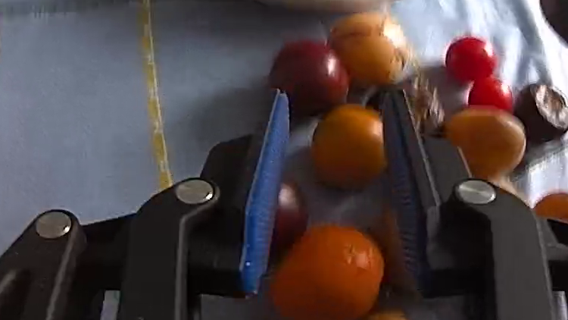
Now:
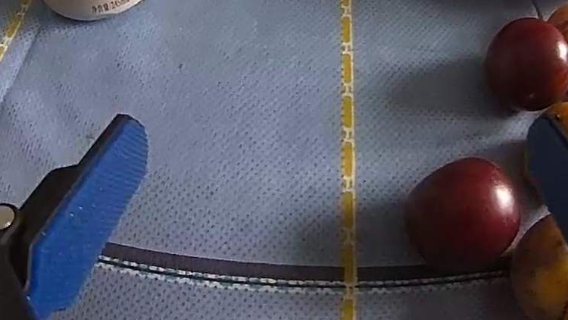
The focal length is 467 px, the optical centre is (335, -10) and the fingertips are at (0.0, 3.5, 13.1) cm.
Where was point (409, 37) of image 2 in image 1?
[205, 73]
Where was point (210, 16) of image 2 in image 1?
[41, 80]
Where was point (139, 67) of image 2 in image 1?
out of view
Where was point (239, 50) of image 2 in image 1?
[67, 106]
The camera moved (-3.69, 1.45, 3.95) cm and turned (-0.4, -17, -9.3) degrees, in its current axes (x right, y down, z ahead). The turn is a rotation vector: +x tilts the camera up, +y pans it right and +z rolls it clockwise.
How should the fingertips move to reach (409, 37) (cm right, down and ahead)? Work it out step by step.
Same point in image 1: (205, 73)
Lens distortion: too large to triangulate
Depth by eye ≈ 21.4 cm
Right of the camera = (x - centre x) * depth / focal length = (409 - 335) * 21.4 / 467 = 3.4 cm
Down from the camera = (y - centre y) * depth / focal length = (37 - (-10)) * 21.4 / 467 = 2.2 cm
From the fingertips = (right, down, depth) - fingertips = (3.4, 2.2, 21.4) - (0.0, 3.5, 13.1) = (3.4, -1.3, 8.3) cm
Would the fingertips close on that exact spot? no
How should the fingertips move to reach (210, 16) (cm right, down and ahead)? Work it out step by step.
Same point in image 1: (41, 80)
Lens distortion: too large to triangulate
Depth by eye ≈ 20.6 cm
Right of the camera ≈ -5.7 cm
Down from the camera ≈ 1.2 cm
From the fingertips = (right, down, depth) - fingertips = (-5.7, 1.2, 20.6) - (0.0, 3.5, 13.1) = (-5.7, -2.3, 7.5) cm
Would the fingertips close on that exact spot? no
